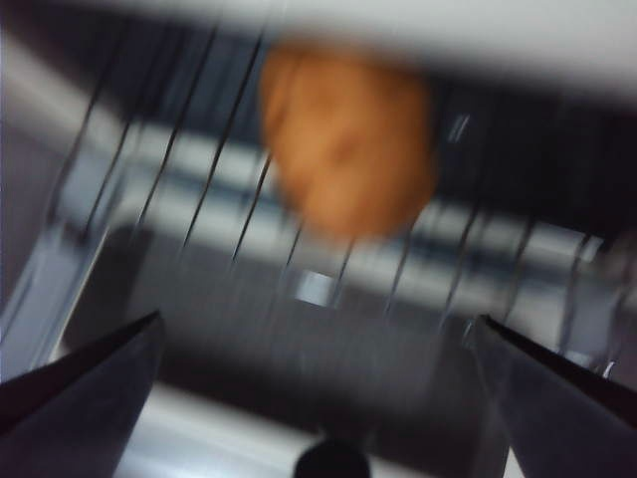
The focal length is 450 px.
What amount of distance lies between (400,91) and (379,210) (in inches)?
1.61

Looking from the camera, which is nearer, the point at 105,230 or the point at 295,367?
the point at 295,367

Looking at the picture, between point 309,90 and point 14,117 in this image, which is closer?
point 309,90

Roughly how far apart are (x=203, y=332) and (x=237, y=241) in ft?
0.187

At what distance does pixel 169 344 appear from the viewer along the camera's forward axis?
0.866 feet

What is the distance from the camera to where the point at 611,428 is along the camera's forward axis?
0.268ft

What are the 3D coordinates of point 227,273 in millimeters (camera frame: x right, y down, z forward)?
(-60, 22, 272)

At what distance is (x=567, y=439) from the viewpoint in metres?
0.094

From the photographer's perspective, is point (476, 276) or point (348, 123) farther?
point (476, 276)

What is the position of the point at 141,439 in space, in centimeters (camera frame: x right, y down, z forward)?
(-10.4, 11.4, 25.4)

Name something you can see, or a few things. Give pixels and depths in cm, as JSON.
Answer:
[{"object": "potato", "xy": [348, 149], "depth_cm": 14.8}]

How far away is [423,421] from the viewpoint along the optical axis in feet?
0.812

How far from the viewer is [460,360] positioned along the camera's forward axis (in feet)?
0.831

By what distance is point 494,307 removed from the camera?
0.843 feet

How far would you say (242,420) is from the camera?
9.97 inches

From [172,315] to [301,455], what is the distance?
4.29 inches

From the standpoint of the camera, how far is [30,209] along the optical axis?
288 mm

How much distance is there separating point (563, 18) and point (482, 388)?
21.7 cm
